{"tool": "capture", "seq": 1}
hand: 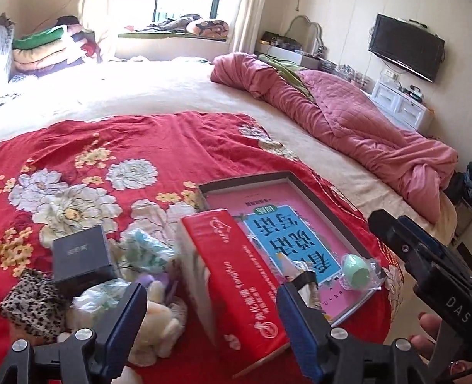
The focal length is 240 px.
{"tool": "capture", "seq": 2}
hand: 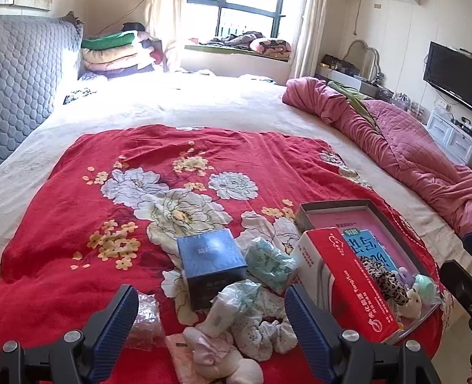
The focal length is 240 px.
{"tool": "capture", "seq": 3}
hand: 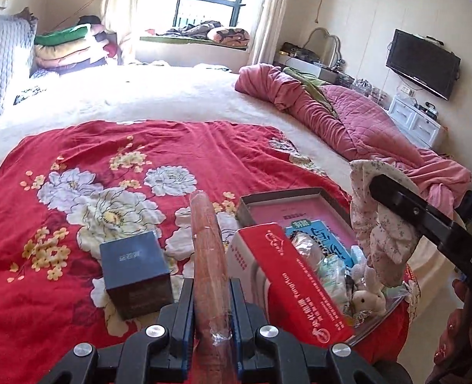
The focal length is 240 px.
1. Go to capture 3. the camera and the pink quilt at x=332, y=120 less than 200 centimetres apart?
Yep
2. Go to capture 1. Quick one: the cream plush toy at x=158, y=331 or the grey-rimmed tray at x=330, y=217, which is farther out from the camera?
The grey-rimmed tray is more distant.
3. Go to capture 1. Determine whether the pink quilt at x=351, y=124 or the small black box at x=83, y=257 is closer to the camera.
Going with the small black box.
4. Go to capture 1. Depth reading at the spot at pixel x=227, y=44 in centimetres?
The camera is 277.7 centimetres from the spot at pixel x=227, y=44.
